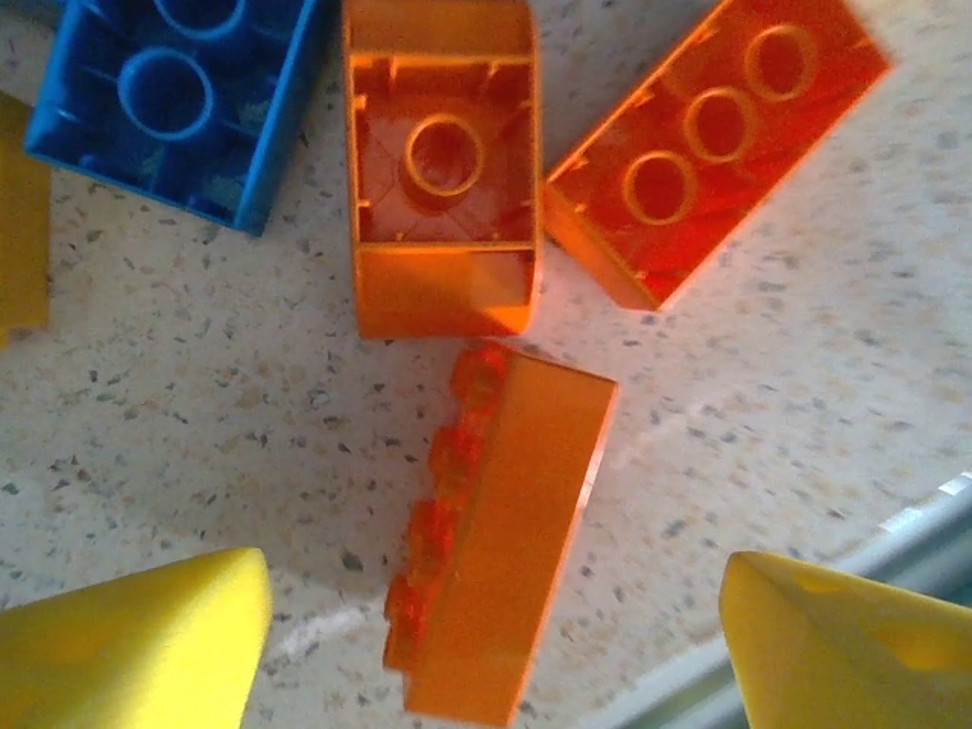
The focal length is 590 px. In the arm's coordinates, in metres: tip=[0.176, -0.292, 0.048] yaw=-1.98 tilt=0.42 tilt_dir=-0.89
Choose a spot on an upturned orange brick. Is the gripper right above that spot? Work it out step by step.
Upturned orange brick: at (442, 198)
Going straight down, the gripper lands at: (488, 567)
Gap right in the picture ≈ -0.007 m
Gap up in the picture ≈ 0.061 m
Picture right, in the arm's axes = (cos(yaw), sin(yaw)) = (cos(-1.98), sin(-1.98)) = (-0.398, -0.917)
Picture up, in the arm's axes = (-sin(yaw), cos(yaw)) = (0.917, -0.398)
Move = gap right × picture right + gap up × picture up = -0.007 × (-0.398, -0.917) + 0.061 × (0.917, -0.398) = (0.059, -0.018) m
New position = tip + move = (0.176, -0.292) + (0.059, -0.018) = (0.235, -0.310) m
Length of the move = √(0.059² + (-0.018)²) = 0.062 m
Lined up (within 0.02 m)? 0.062 ≥ 0.02, so no
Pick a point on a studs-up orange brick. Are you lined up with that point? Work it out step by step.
Studs-up orange brick: at (714, 145)
Going straight down, the gripper lands at: (488, 567)
Gap right in the picture ≈ 0.045 m
Gap up in the picture ≈ 0.073 m
Picture right, in the arm's axes = (cos(yaw), sin(yaw)) = (cos(-1.98), sin(-1.98)) = (-0.398, -0.917)
Picture up, in the arm's axes = (-sin(yaw), cos(yaw)) = (0.917, -0.398)
Move = gap right × picture right + gap up × picture up = 0.045 × (-0.398, -0.917) + 0.073 × (0.917, -0.398) = (0.049, -0.070) m
New position = tip + move = (0.176, -0.292) + (0.049, -0.070) = (0.225, -0.362) m
Length of the move = √(0.049² + (-0.070)²) = 0.085 m
Lined up (within 0.02 m)? 0.085 ≥ 0.02, so no
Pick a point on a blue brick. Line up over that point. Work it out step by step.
Blue brick: at (167, 100)
Going straight down, the gripper lands at: (488, 567)
Gap right in the picture ≈ -0.053 m
Gap up in the picture ≈ 0.079 m
Picture right, in the arm's axes = (cos(yaw), sin(yaw)) = (cos(-1.98), sin(-1.98)) = (-0.398, -0.917)
Picture up, in the arm's axes = (-sin(yaw), cos(yaw)) = (0.917, -0.398)
Move = gap right × picture right + gap up × picture up = -0.053 × (-0.398, -0.917) + 0.079 × (0.917, -0.398) = (0.094, 0.017) m
New position = tip + move = (0.176, -0.292) + (0.094, 0.017) = (0.270, -0.275) m
Length of the move = √(0.094² + 0.017²) = 0.096 m
Already lined up (within 0.02 m)? 0.096 ≥ 0.02, so no
